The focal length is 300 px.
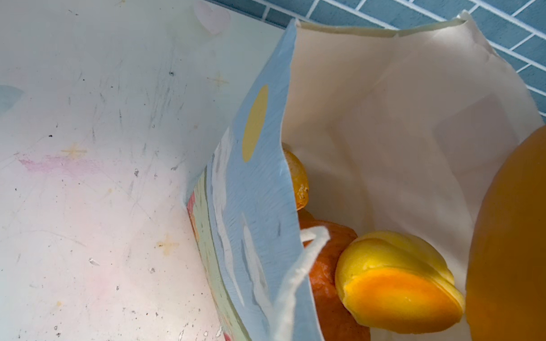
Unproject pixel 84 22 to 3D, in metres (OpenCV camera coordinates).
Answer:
(-0.231, -0.165, 0.391)

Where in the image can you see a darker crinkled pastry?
(332, 300)

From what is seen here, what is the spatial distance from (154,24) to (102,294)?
0.326 metres

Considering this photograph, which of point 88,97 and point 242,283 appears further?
point 88,97

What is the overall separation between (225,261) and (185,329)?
17.1 centimetres

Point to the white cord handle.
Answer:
(289, 291)

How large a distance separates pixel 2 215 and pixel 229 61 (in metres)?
0.318

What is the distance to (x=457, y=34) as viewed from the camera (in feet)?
0.510

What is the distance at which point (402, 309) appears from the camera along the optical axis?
0.541 ft

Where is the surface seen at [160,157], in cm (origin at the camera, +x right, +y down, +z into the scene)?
(-13.6, -1.1, 36.4)

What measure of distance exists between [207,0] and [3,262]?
408 mm

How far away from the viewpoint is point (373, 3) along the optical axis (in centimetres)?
49.4

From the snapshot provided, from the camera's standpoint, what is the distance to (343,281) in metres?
0.170

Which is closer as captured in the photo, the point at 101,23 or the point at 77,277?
the point at 77,277

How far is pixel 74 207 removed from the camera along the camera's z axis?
0.311 meters

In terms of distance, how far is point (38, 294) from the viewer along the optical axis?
27.2 centimetres

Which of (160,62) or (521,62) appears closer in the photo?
(160,62)

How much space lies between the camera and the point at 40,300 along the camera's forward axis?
0.270m

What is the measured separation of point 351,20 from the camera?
51.6 cm

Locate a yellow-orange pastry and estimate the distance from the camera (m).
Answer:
(398, 286), 0.161 m
